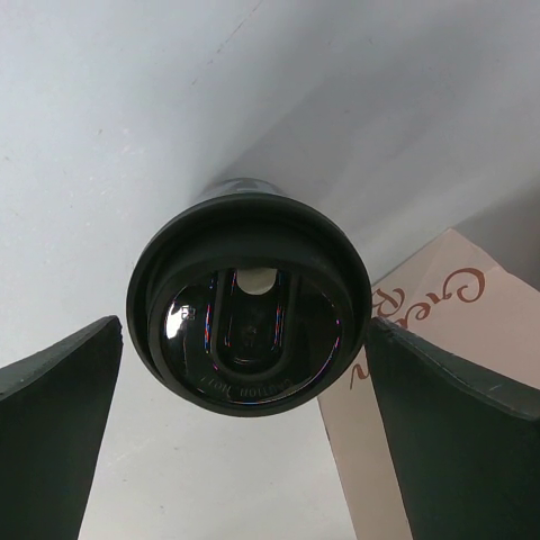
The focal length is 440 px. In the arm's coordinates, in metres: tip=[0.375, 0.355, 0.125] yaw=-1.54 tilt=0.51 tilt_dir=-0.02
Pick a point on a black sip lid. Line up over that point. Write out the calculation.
Black sip lid: at (249, 306)
Where the gripper would land: (242, 322)
Error right in the image ≈ 0.002 m
Error up in the image ≈ 0.008 m
Image right, in the arm's axes = (cos(yaw), sin(yaw)) = (cos(-1.54), sin(-1.54)) = (0.031, -1.000)
Image up, in the arm's axes = (-sin(yaw), cos(yaw)) = (1.000, 0.031)
Move = error right · image right + error up · image up = 0.002 · (0.031, -1.000) + 0.008 · (1.000, 0.031) = (0.008, -0.002) m
Target = tip + move = (0.375, 0.355) + (0.008, -0.002) = (0.383, 0.353) m
Distance to move = √(0.008² + (-0.002)²) = 0.008 m
Lined up before the move (within 0.02 m)? 0.008 < 0.02, so yes
